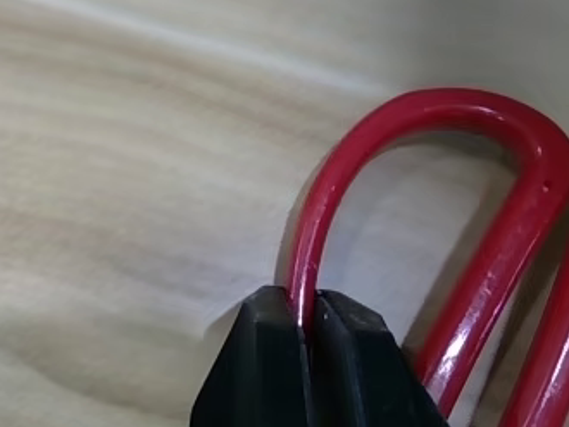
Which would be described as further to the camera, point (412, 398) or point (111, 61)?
point (111, 61)

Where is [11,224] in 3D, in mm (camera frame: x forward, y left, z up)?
(128, 52, -2)

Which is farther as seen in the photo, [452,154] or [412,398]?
[452,154]

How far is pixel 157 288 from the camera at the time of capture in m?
0.127

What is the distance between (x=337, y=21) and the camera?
13.5cm

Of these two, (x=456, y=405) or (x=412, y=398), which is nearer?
(x=412, y=398)

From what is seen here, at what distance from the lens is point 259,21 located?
0.135 meters

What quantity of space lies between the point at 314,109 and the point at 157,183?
3.3cm

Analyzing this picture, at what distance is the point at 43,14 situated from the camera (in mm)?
134

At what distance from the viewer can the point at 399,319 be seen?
0.128 m

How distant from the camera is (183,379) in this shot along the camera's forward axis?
0.124m

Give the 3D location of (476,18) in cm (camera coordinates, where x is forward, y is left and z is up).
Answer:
(13.7, -3.7, 3.7)

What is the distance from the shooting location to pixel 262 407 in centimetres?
8.4

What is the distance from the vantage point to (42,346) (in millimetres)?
124

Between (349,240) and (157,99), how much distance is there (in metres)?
0.045

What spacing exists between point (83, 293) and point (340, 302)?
0.158ft

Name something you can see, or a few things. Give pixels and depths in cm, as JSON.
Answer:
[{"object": "red-handled scissors", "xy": [562, 331], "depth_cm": 11.5}]

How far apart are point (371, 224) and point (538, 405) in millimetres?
43
